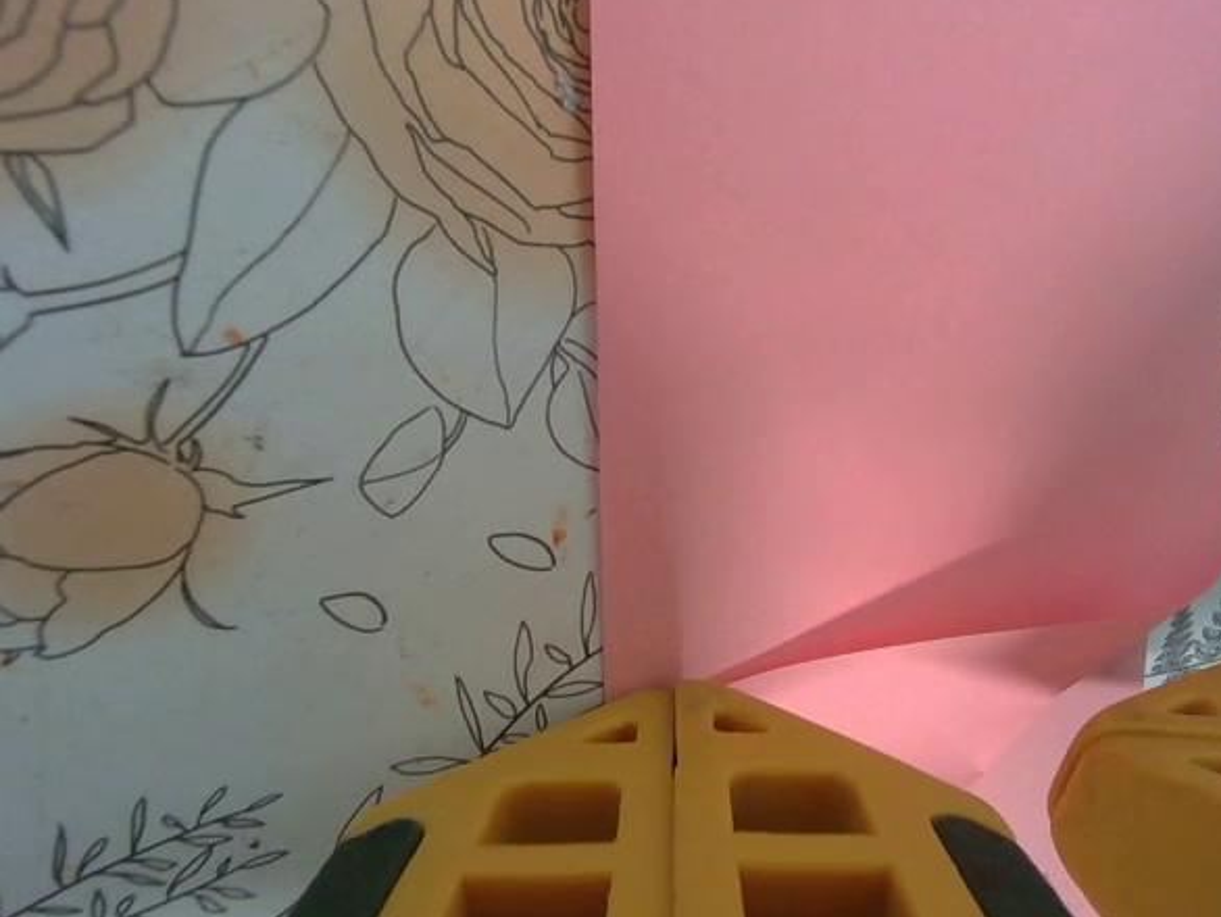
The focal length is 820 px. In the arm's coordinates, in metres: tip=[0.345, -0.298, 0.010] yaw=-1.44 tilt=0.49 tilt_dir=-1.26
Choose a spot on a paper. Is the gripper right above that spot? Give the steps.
Paper: pixel (298, 363)
Going straight down, the gripper lands at: (671, 723)
Offset right in the picture ≈ -0.032 m
Offset up in the picture ≈ 0.049 m
Picture right, in the arm's axes = (cos(yaw), sin(yaw)) = (cos(-1.44), sin(-1.44)) = (0.130, -0.991)
Picture up, in the arm's axes = (-sin(yaw), cos(yaw)) = (0.991, 0.130)
Move = offset right * picture right + offset up * picture up = -0.032 * (0.130, -0.991) + 0.049 * (0.991, 0.130) = (0.044, 0.038) m
Target = tip + move = (0.345, -0.298) + (0.044, 0.038) = (0.389, -0.260) m
Length of the move = sqrt(0.044^2 + 0.038^2) = 0.058 m
Lined up (within 0.02 m)? 0.058 >= 0.02, so no
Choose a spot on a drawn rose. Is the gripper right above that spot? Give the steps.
Drawn rose: pixel (465, 109)
Going straight down, the gripper lands at: (671, 723)
Offset right in the picture ≈ -0.017 m
Offset up in the picture ≈ 0.067 m
Picture right, in the arm's axes = (cos(yaw), sin(yaw)) = (cos(-1.44), sin(-1.44)) = (0.130, -0.991)
Picture up, in the arm's axes = (-sin(yaw), cos(yaw)) = (0.991, 0.130)
Move = offset right * picture right + offset up * picture up = -0.017 * (0.130, -0.991) + 0.067 * (0.991, 0.130) = (0.064, 0.026) m
Target = tip + move = (0.345, -0.298) + (0.064, 0.026) = (0.409, -0.272) m
Length of the move = sqrt(0.064^2 + 0.026^2) = 0.069 m
Lined up (within 0.02 m)? 0.069 >= 0.02, so no
